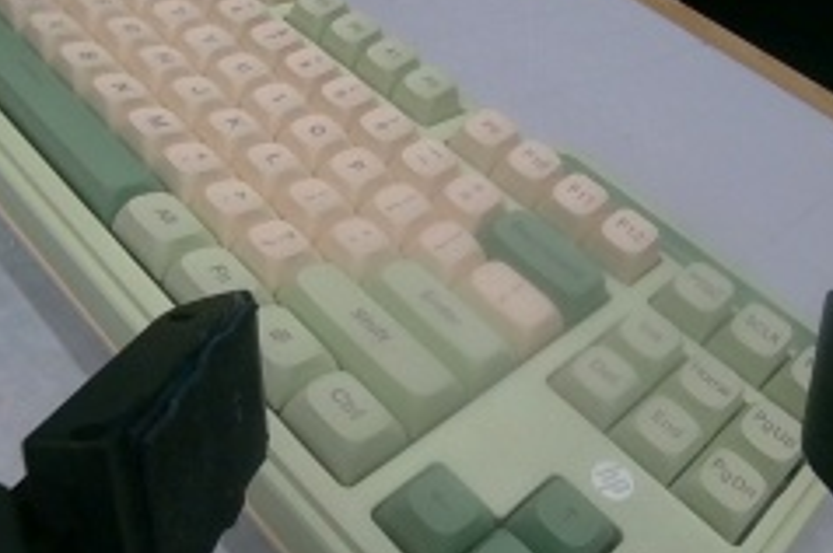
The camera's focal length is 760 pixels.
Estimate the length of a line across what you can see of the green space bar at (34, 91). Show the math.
Actual size ≈ 1.8 cm
Edges: (8, 116), (55, 73)
Size in the image = √((55 - 8)² + (116 - 73)²) = 64 px
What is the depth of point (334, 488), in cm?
15.6
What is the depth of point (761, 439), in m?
0.18
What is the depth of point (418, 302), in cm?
18.8
